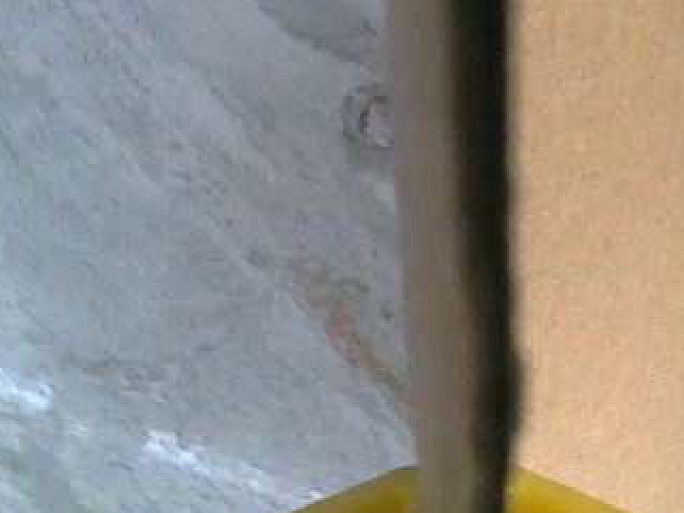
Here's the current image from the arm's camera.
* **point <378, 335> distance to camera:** 0.29 metres
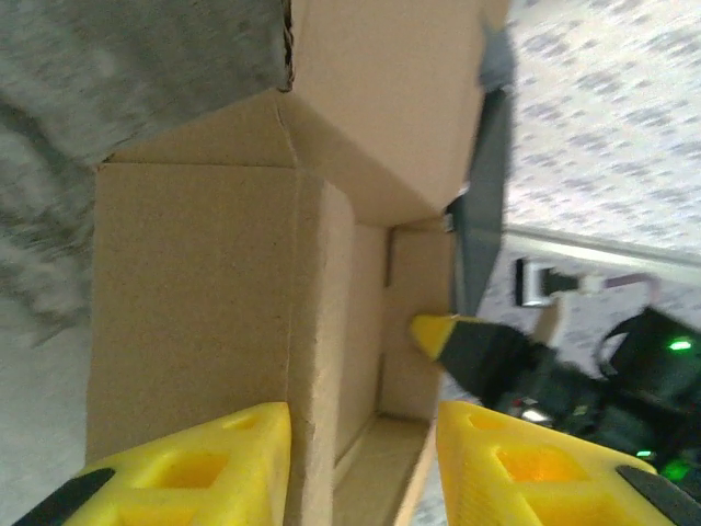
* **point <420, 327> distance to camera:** 0.35 metres
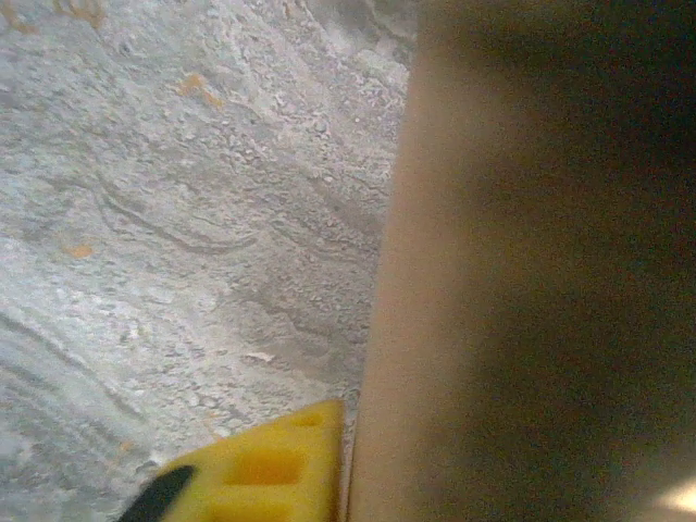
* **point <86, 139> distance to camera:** 0.13 metres
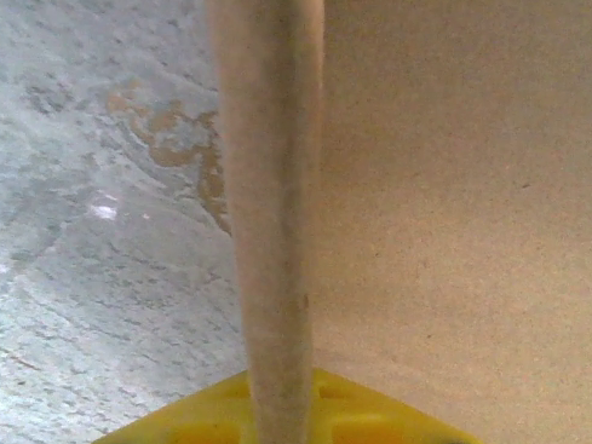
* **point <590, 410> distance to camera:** 0.13 metres
